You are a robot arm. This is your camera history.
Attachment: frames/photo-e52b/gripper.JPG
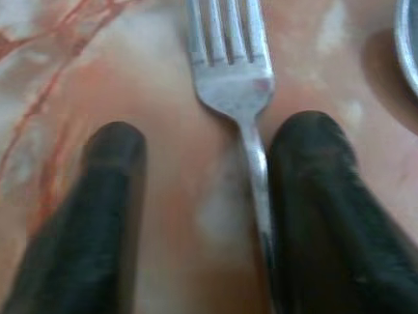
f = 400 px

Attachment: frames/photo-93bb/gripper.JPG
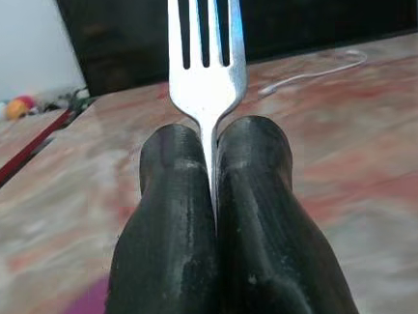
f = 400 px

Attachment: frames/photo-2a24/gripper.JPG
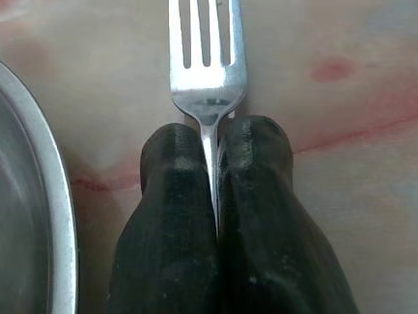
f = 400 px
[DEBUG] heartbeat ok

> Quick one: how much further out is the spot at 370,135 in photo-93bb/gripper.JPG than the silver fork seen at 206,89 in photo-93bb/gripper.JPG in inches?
13.8in.
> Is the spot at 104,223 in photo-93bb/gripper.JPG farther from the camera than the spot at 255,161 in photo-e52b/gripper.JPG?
Yep.
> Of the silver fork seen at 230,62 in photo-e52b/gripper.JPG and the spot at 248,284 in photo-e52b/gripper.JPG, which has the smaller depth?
The spot at 248,284 in photo-e52b/gripper.JPG.
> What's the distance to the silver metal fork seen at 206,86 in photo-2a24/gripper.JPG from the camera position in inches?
4.8in.
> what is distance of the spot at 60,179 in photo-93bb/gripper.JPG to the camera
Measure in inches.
21.7in.
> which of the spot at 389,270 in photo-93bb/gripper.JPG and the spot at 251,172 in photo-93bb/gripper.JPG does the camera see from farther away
The spot at 389,270 in photo-93bb/gripper.JPG.
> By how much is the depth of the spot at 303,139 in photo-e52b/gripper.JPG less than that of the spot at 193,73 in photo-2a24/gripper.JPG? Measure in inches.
1.0in.
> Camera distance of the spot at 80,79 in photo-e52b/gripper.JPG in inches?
4.7in.
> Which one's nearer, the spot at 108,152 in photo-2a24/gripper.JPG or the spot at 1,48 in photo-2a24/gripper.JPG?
The spot at 108,152 in photo-2a24/gripper.JPG.
